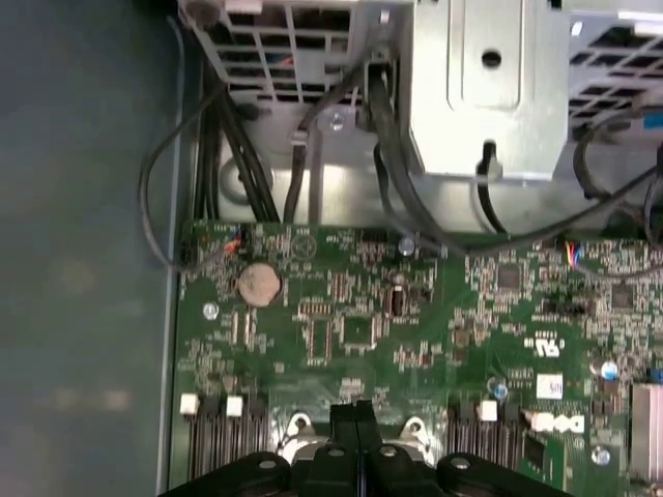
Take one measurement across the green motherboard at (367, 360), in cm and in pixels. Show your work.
Physical size ≈ 23.5 cm
Edge pixels: (175, 353), (650, 371)
Size in the image = √((650 - 175)² + (371 - 353)²) = 475 px
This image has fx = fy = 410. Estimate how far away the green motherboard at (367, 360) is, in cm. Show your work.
Depth = focal length · physical size / size in the image = 410 · 23.5 / 475 = 20.3 cm
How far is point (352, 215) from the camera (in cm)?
21.7
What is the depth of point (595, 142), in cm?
22.2
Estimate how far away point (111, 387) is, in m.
0.146
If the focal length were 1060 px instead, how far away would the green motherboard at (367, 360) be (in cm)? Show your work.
Depth = focal length · physical size / size in the image = 1060 · 23.5 / 475 = 52.4 cm
